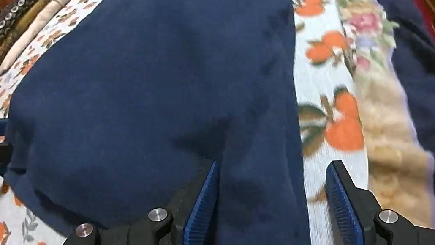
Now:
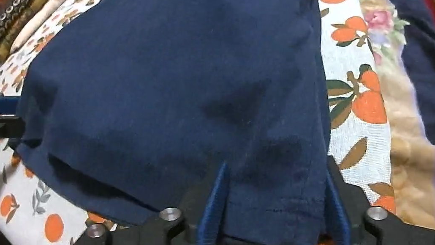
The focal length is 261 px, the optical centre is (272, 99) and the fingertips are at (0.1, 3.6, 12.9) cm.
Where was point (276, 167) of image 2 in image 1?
[243, 206]
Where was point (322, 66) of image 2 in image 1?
[294, 89]
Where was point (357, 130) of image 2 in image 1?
[330, 159]
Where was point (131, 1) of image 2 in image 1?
[109, 22]
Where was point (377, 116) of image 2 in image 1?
[352, 142]
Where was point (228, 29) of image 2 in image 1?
[200, 54]
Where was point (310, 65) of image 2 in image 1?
[279, 92]
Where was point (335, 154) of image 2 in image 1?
[309, 185]
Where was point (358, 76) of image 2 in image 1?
[332, 100]
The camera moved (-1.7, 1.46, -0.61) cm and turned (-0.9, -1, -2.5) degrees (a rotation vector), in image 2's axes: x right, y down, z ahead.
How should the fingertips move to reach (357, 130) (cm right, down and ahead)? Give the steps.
Same point in image 1: (330, 159)
Lens distortion: small
Without the rotation = (330, 159) rotated by (0.9, 1, 2.5) degrees = (332, 157)
Shift in y = 157 - 130 = 27 px
Pixels from centre = 157 - 99 = 58 px
Depth = (focal length * move down - pixels from centre * move ahead) / shift = (261 * 1.46 - 58 * (-0.61)) / 27 = (381.06 - (-35.38)) / 27 = 416.44 / 27 = 15.4 cm
Right of the camera ≈ 5.2 cm
Down from the camera ≈ 1.9 cm
Offset = (right, down, depth) - fingertips = (5.2, 1.9, 15.4) - (0.1, 3.6, 12.9) = (5.1, -1.7, 2.5) cm
Between the fingers? no
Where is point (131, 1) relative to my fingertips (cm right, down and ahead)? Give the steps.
Same point in image 1: (109, 22)
Lens distortion: too large to triangulate
Estimated depth ≈ 18.0 cm
Right of the camera ≈ -11.5 cm
Down from the camera ≈ -8.0 cm
Offset = (right, down, depth) - fingertips = (-11.5, -8.0, 18.0) - (0.1, 3.6, 12.9) = (-11.6, -11.6, 5.1) cm
Between the fingers? no
